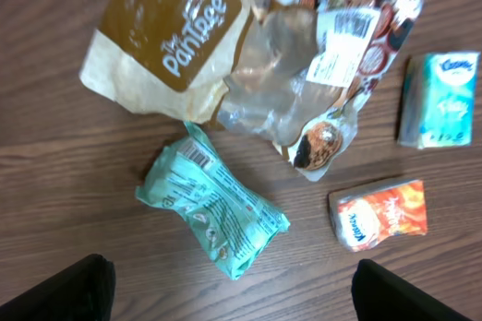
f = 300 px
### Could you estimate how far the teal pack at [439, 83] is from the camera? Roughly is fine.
23 cm

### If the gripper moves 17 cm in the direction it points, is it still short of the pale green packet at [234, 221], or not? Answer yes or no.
no

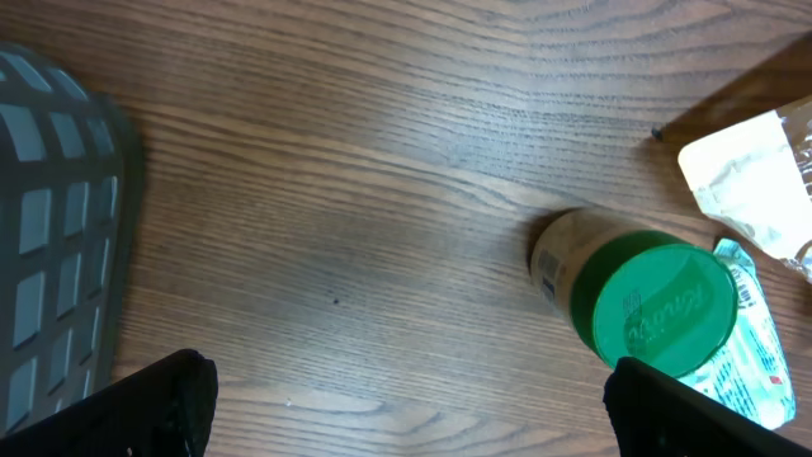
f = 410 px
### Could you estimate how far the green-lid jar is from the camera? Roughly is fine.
18 cm

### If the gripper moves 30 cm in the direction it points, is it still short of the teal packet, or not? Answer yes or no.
no

